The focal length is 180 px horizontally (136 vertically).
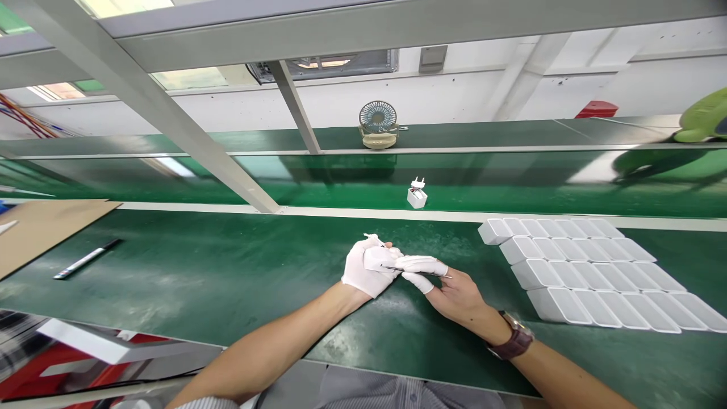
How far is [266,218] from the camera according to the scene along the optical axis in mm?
526

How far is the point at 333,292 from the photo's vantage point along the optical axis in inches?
11.46

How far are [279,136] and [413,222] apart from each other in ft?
3.650

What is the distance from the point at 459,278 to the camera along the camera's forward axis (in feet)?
0.750

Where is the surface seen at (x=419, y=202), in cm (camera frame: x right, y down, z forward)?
(14.4, -1.4, 48.5)

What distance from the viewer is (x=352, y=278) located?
0.302 m

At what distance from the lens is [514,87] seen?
4.967 feet

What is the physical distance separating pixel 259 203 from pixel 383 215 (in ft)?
1.108

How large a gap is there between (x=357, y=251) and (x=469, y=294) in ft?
0.602

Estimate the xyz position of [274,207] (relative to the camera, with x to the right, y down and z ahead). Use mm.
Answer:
(-274, 7, 530)

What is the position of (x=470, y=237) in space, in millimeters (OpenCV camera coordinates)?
(249, 98, 424)

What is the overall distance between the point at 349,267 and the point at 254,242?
0.986 feet

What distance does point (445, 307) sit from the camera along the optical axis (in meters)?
0.231

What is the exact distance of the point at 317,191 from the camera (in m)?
0.611

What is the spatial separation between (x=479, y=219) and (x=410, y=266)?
331 millimetres

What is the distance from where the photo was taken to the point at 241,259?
1.387 feet

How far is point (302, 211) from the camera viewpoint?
1.747ft

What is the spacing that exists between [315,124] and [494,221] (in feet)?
8.478

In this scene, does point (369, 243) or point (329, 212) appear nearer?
point (369, 243)
